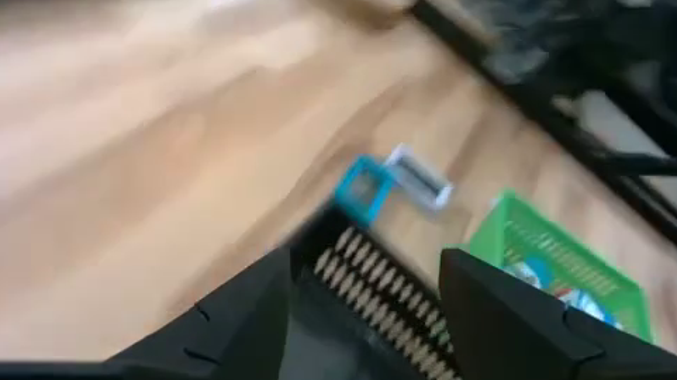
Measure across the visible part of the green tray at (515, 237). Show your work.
Physical size ≈ 14.8 cm
Edges: (486, 218), (651, 331)
Apparent size = sqrt((651 - 486)^2 + (331 - 218)^2) = 200 px
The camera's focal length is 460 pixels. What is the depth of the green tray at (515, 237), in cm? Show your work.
Distance = focal length * physical size / apparent size = 460 * 14.8 / 200 = 34.0 cm
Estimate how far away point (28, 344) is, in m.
0.194
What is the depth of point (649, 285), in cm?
50.2
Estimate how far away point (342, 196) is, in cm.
32.8
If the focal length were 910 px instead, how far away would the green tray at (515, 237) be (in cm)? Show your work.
Distance = focal length * physical size / apparent size = 910 * 14.8 / 200 = 67.3 cm
